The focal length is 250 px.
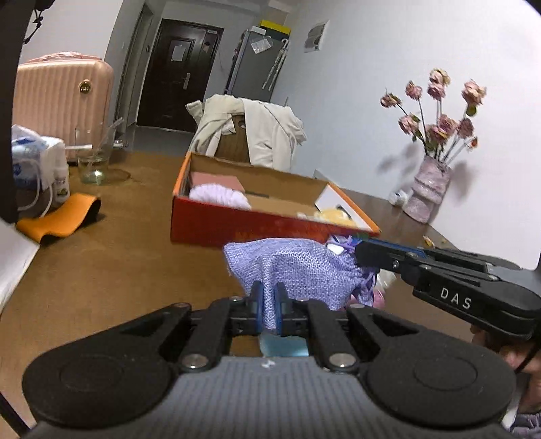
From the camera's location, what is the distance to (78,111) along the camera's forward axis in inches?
14.55

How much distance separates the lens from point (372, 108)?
1.23m

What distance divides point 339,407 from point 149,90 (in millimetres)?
4960

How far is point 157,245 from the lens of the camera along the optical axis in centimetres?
31.4

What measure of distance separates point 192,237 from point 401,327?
0.29 metres

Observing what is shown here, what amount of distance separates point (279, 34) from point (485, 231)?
308.5 cm

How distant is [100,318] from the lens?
0.623 ft

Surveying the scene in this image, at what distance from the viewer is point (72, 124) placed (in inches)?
14.69

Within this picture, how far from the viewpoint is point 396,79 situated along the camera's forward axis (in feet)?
3.41

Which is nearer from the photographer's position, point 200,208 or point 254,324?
point 254,324

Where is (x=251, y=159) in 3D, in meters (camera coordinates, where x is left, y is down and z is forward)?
(0.092, -0.321, 1.196)

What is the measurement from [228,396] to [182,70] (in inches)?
192.16

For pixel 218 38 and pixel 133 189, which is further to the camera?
pixel 218 38

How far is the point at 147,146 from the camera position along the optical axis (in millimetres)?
3089

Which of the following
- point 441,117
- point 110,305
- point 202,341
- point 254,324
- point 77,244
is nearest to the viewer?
point 202,341

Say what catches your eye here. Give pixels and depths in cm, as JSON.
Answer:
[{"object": "vase", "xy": [428, 192], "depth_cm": 77.5}, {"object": "brown table", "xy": [101, 263], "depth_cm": 24.9}, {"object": "purple pouch", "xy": [298, 267], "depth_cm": 17.0}, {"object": "red box", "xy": [237, 225], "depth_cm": 32.5}]

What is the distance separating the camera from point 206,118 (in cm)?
109.9

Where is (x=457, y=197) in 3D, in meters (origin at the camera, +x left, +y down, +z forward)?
(-0.700, -0.106, 0.752)
